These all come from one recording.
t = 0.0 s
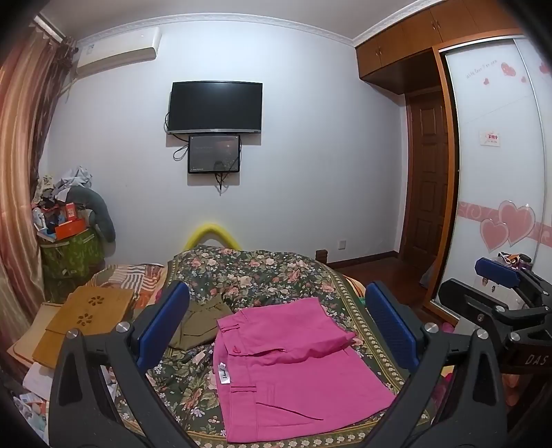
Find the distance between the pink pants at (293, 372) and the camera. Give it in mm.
I'd estimate 366 mm.

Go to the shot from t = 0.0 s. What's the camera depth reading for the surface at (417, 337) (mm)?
Roughly 60 mm.

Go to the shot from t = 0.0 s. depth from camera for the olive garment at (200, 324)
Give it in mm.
Approximately 585 mm.

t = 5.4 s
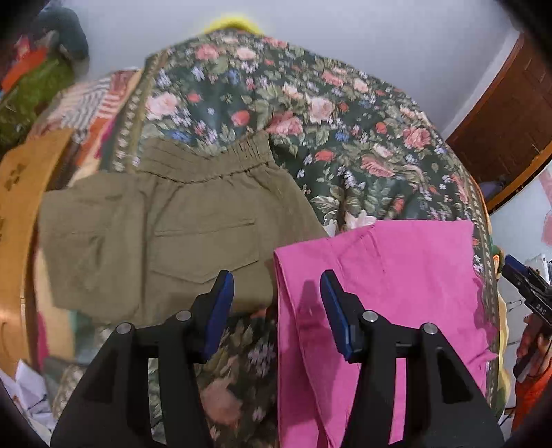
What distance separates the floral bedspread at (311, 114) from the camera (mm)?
Maybe 307 mm.

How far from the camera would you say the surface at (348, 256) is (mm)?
Close to 152 mm.

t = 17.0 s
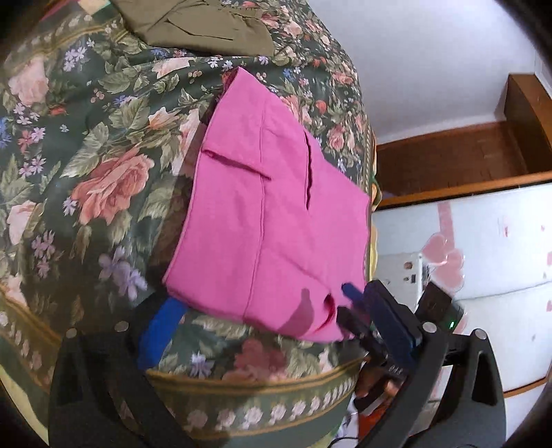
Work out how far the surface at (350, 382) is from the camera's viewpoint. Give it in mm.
Depth: 178 mm.

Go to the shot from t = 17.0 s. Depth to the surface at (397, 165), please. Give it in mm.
Roughly 1987 mm from the viewpoint.

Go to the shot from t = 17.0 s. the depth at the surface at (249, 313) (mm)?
107 mm.

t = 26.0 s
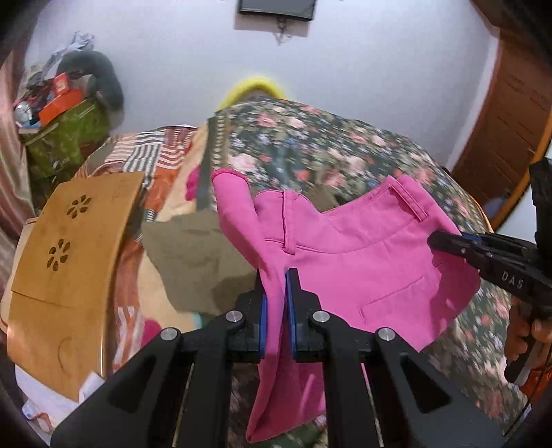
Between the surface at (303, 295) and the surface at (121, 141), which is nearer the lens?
The surface at (303, 295) is closer to the camera.

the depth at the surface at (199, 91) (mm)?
That's 1022 mm.

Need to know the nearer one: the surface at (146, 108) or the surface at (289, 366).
The surface at (289, 366), by the look of it.

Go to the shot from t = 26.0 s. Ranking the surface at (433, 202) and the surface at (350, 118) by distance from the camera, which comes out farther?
the surface at (350, 118)

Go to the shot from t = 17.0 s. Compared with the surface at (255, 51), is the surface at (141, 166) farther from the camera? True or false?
false

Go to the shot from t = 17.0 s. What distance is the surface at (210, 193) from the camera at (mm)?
I'd say 110 mm.

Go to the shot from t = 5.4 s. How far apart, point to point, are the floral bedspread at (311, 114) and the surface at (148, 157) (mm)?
The distance is about 249 mm.

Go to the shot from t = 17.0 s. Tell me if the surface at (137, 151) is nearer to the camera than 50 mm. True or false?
false

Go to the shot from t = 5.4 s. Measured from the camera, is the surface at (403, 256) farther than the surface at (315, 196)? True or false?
false

